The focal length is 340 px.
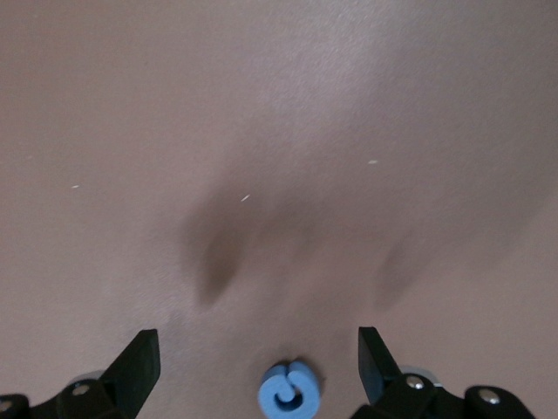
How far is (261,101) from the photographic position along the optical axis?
160 millimetres

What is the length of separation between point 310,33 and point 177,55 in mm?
63

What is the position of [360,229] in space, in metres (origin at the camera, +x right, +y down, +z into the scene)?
(0.039, 0.009, 0.167)

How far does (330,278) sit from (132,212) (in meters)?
0.106

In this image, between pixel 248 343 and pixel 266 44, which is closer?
pixel 266 44

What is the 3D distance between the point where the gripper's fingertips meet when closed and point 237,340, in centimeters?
2.1

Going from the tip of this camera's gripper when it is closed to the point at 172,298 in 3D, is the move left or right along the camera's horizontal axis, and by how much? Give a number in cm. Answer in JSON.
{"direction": "left", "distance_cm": 4.6}

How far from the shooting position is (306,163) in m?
0.163

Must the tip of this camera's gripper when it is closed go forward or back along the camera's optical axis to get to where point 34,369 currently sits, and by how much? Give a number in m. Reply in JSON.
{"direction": "forward", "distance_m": 0.024}

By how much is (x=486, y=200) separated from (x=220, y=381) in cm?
16.6

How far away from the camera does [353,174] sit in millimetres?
163

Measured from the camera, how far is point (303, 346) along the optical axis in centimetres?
17.7

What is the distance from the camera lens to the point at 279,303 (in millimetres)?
175

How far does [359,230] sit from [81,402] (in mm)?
128

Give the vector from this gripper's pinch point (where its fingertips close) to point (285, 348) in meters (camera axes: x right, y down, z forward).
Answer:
(0.013, 0.013, 0.014)

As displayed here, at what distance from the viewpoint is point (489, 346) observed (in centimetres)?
17.2

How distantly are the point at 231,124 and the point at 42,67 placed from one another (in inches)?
3.81

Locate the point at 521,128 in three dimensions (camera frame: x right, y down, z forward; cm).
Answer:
(11.2, -3.8, 15.6)

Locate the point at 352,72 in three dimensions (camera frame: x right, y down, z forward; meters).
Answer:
(0.033, -0.064, 0.156)

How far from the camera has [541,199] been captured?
160 mm

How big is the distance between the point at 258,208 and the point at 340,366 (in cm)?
9.5

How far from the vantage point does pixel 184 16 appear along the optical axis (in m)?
0.156

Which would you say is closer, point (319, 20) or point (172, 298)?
point (319, 20)

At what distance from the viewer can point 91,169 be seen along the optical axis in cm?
16.9

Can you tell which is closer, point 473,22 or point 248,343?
point 473,22
